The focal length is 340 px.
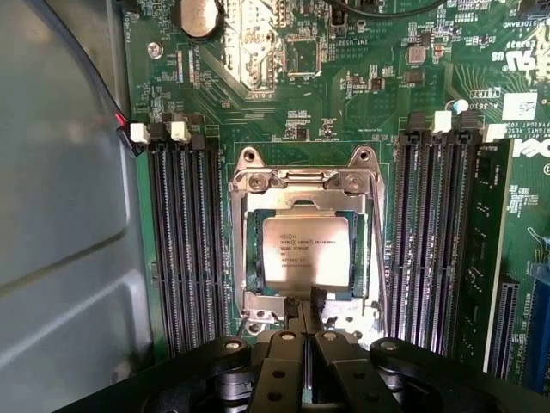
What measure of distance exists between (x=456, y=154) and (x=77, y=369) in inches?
7.59

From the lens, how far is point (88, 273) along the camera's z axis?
15.0 centimetres

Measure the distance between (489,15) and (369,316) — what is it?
148mm

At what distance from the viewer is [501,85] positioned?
0.148m

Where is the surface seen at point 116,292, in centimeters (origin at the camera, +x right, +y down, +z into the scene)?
(-8.1, 4.2, 17.2)

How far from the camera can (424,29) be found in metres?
0.148

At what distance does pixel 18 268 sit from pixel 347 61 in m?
0.156

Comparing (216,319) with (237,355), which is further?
(216,319)

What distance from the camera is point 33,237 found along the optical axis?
12.0 centimetres

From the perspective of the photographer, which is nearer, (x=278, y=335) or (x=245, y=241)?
(x=278, y=335)

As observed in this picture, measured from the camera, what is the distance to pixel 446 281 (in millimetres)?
165

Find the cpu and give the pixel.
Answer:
[306, 251]

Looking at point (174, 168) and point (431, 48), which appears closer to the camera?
point (431, 48)

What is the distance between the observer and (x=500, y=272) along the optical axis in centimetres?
16.3

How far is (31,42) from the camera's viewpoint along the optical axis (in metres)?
0.118

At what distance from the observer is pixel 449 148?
0.151 m

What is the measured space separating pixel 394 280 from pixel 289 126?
93mm

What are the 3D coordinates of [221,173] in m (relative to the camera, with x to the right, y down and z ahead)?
(-0.027, -0.019, 0.174)
